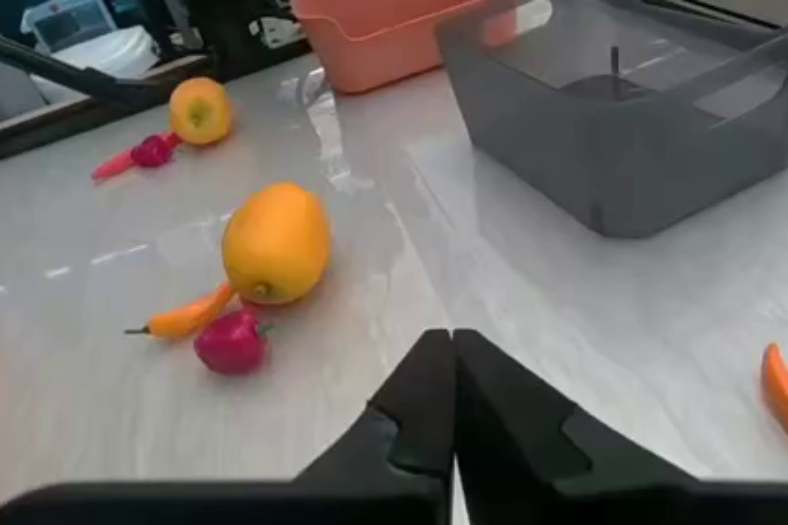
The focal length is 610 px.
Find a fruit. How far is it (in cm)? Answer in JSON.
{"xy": [276, 233], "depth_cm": 30.9}
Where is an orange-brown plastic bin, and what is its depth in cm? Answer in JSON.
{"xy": [371, 10], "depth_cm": 62.9}
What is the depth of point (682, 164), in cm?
28.0
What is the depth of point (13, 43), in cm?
64.2
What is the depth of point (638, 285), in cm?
28.3
